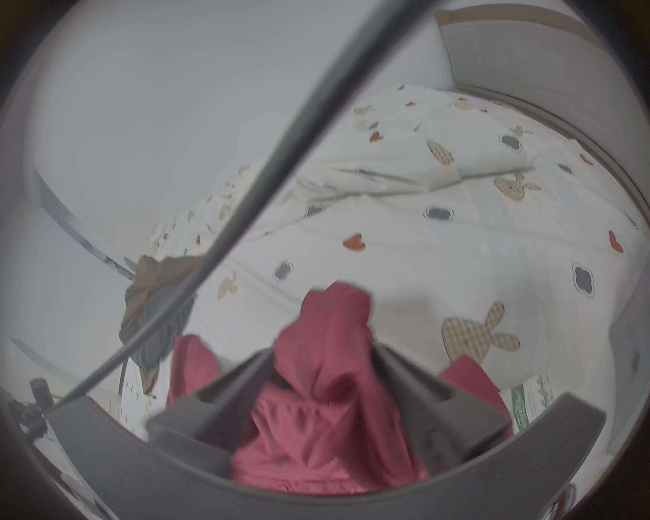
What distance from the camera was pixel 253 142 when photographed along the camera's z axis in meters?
0.688

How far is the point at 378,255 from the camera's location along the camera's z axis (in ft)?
0.800

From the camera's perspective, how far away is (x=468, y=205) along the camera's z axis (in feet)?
0.705

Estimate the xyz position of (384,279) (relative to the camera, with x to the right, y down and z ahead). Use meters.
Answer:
(0.078, 0.024, 0.221)

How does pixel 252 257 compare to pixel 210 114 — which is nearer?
pixel 252 257

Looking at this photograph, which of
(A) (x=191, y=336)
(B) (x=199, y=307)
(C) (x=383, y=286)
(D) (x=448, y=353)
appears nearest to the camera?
(D) (x=448, y=353)

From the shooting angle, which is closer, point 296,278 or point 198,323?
point 296,278

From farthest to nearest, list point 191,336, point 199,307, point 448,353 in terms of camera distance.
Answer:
point 199,307, point 191,336, point 448,353

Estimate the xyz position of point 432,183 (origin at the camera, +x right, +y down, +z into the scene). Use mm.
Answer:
(180, -128, 247)

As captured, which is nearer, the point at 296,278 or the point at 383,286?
the point at 383,286

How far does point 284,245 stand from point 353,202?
166 millimetres

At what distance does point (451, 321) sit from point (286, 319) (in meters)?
0.220

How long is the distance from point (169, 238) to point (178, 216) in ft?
0.430

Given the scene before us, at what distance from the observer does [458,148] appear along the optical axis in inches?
8.37

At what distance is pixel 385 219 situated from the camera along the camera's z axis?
274 millimetres

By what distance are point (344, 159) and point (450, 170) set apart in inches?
7.63

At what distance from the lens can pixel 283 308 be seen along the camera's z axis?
270mm

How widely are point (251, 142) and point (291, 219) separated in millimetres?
598

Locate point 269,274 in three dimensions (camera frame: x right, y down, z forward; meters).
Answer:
(-0.106, 0.026, 0.335)

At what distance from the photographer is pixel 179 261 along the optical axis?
48.9 cm

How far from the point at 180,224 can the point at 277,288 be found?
2.703 ft

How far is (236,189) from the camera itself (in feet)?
1.783

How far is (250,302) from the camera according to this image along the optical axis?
0.316 meters
